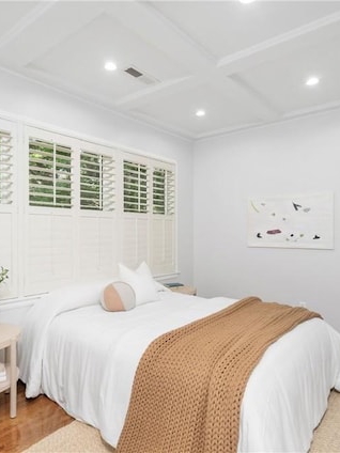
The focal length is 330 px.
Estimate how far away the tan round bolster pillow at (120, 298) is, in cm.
288.1
